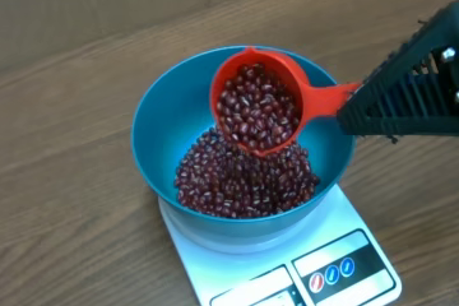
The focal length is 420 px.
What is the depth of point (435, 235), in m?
0.368
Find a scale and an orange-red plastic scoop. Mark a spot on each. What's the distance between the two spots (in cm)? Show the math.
Scale: at (288, 284), depth ≈ 32.9 cm
Orange-red plastic scoop: at (265, 101), depth ≈ 25.8 cm
Difference across the image ≈ 13.2 cm
Depth difference = 32.9 - 25.8 = 7.1 cm
Straight-line distance = √(difference across the image² + depth difference²) = √(13.2² + 7.1²) = 15.0 cm
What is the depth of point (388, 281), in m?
0.331
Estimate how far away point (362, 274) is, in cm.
33.3
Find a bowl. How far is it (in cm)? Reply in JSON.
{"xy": [172, 115], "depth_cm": 35.5}
